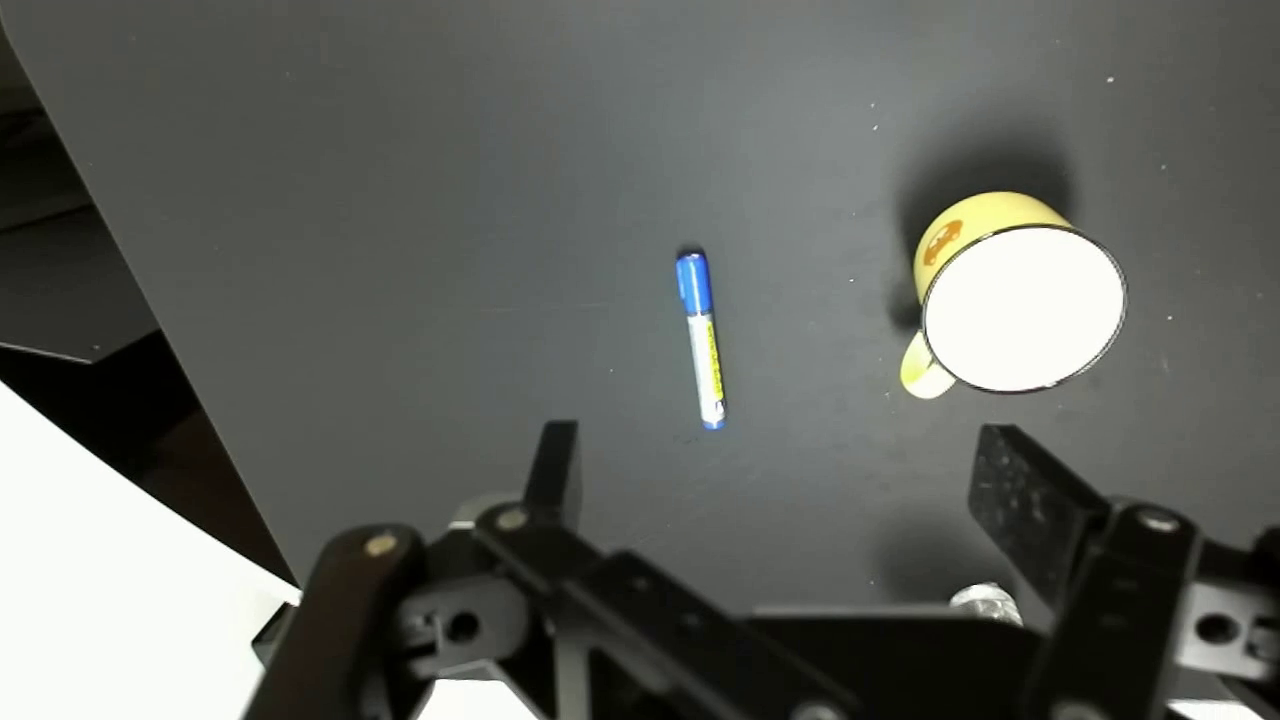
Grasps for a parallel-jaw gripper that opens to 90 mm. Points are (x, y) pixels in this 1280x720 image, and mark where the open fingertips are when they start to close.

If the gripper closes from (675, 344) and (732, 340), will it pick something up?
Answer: Yes

